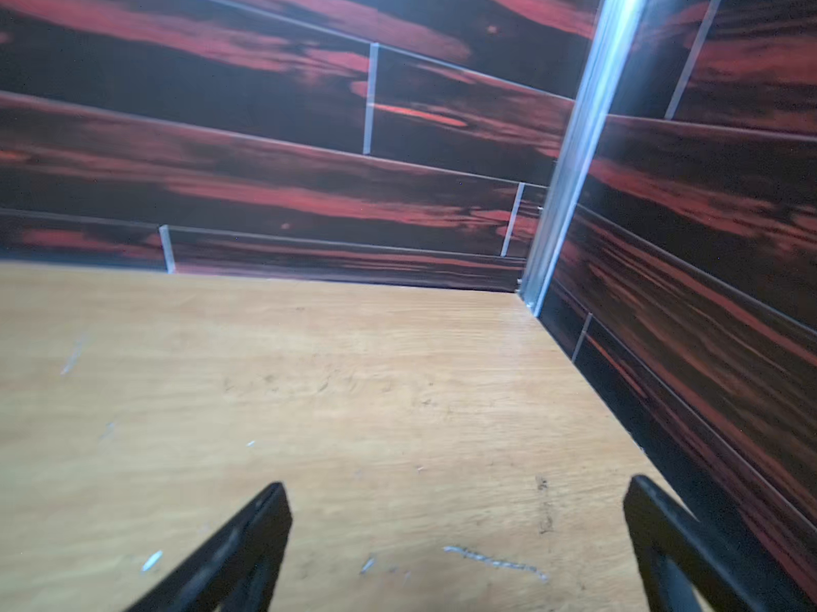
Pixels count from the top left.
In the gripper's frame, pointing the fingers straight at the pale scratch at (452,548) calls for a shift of 1 millimeter to the right and 135 millimeters down.
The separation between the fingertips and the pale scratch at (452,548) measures 150 millimeters.
